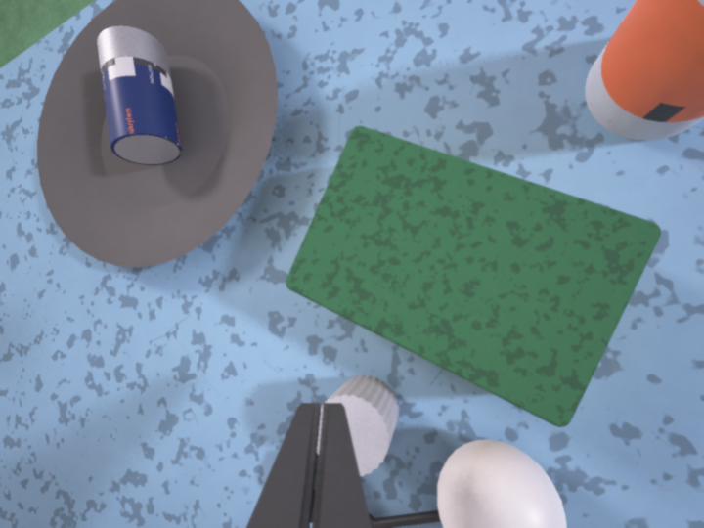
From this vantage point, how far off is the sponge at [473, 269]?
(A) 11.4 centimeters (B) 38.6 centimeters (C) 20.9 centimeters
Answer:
A
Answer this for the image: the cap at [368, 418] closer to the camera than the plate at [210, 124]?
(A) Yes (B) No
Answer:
A
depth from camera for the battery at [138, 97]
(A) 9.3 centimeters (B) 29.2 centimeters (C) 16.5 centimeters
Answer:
C
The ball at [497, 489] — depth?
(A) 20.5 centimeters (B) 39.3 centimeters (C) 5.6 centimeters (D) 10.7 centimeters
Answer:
D
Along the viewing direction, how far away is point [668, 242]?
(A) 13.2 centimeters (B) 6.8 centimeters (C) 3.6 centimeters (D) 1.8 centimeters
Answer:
A
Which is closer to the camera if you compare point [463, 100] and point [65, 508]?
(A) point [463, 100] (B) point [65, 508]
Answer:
A
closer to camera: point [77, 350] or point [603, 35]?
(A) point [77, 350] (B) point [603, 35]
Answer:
B
